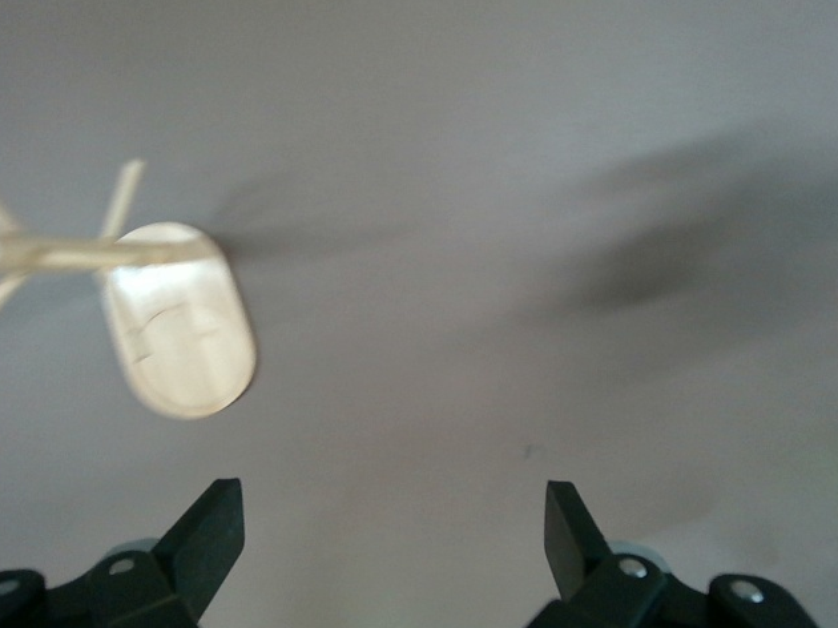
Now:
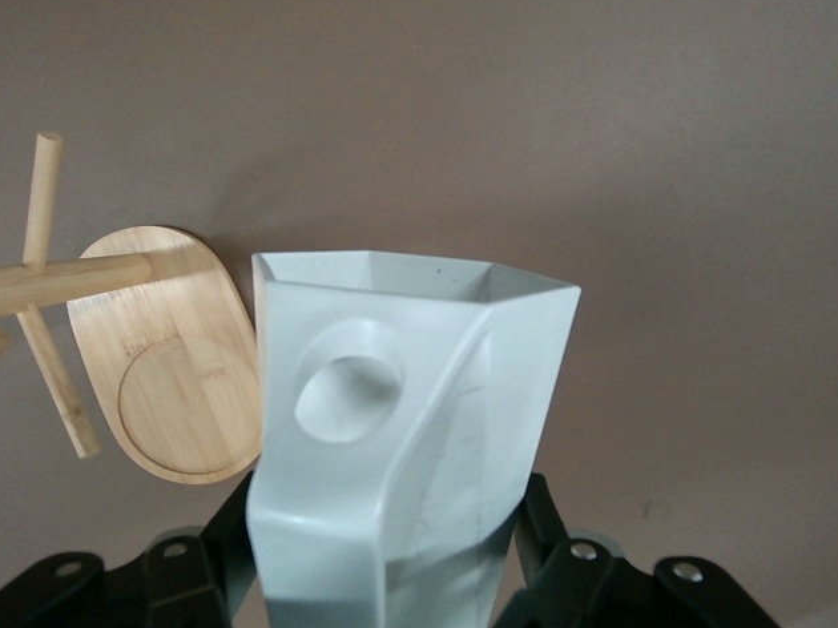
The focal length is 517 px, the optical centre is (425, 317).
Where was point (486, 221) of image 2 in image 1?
[413, 233]
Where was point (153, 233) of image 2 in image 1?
[175, 227]
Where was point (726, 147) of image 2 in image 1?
[583, 190]
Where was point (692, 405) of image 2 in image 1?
[561, 374]
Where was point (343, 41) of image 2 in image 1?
[317, 103]
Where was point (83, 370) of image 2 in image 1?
[110, 326]
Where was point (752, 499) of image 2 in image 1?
[605, 447]
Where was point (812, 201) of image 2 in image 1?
[643, 231]
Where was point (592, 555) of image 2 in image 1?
on the gripper
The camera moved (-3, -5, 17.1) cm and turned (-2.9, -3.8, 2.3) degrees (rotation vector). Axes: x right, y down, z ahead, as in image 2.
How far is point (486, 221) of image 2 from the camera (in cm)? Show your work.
Same point in image 1: (413, 233)
Lens distortion: small
Corrected for the turn = (413, 233) rotated by (2.9, 3.8, -2.3) degrees = (443, 206)
Disparity in x = 443 − 486 = -43 px
Pixels from centre = 443 − 425 = 18 px
Depth = (focal length × move right − pixels from centre × move ahead) / disparity = (517 × (-3) − 18 × 17.1) / (-43) = (-1551 − 307.8) / (-43) = -1858.8 / (-43) = 43.2 cm
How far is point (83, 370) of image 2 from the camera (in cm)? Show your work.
Same point in image 1: (110, 326)
Lens distortion: small
Corrected for the turn = (110, 326) rotated by (2.9, 3.8, -2.3) degrees = (155, 311)
Disparity in x = 155 − 83 = 72 px
Pixels from centre = 155 − 425 = -270 px
Depth = (focal length × move right − pixels from centre × move ahead) / disparity = (517 × (-3) − (-270) × 17.1) / 72 = (-1551 − (-4617)) / 72 = 3066 / 72 = 42.6 cm
